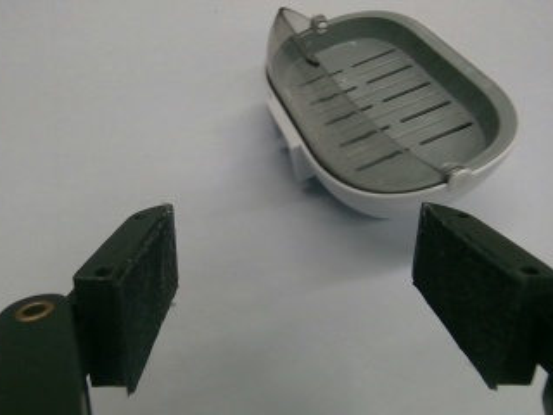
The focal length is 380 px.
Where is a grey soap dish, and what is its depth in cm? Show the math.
Pixel: (396, 120)
Opposite edges: (272, 111), (515, 119)
Size in pixels = √((515 − 272)² + (119 − 111)²) = 243 px
Physical size ≈ 10.2 cm
Depth = focal length × physical size ÷ size in pixels = 380 × 10.2 ÷ 243 = 16.0 cm
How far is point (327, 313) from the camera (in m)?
0.152
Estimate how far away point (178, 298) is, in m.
0.155
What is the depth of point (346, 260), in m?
0.169
